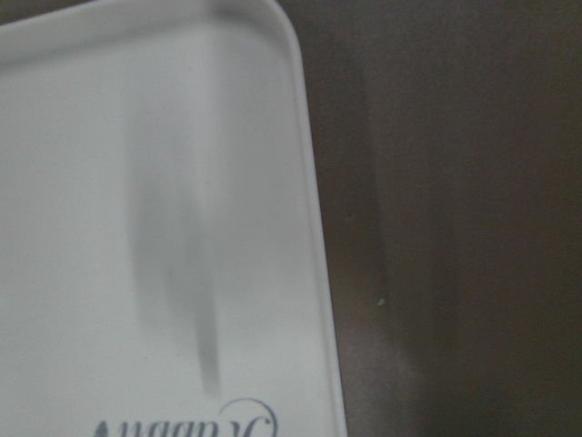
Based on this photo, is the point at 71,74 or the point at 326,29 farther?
the point at 71,74

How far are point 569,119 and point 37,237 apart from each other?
227mm

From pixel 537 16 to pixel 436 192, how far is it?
0.227ft

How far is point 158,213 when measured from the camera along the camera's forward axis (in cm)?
18.3

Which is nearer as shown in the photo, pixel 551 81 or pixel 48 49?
pixel 551 81

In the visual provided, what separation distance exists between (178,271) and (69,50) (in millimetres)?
108

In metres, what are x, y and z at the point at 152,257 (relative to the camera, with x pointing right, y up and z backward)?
(-0.061, -0.018, -0.186)

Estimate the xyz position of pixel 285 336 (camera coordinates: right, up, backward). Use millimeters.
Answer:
(-2, -50, -177)

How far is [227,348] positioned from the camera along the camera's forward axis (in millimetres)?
183

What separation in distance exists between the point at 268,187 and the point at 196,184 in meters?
0.031

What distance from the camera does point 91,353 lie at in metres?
0.198

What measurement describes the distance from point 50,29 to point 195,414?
0.593 ft

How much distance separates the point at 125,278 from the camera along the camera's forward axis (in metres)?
0.190

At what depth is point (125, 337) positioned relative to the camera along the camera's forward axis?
0.193 metres

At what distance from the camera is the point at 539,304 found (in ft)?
0.508

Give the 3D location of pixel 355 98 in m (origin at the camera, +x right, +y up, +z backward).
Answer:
(0.025, 0.045, -0.161)

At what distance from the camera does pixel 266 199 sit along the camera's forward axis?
0.172 metres

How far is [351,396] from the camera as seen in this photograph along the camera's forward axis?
0.572ft

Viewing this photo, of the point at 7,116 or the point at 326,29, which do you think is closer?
the point at 326,29

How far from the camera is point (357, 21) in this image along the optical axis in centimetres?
15.8

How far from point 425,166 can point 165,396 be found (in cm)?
15.2
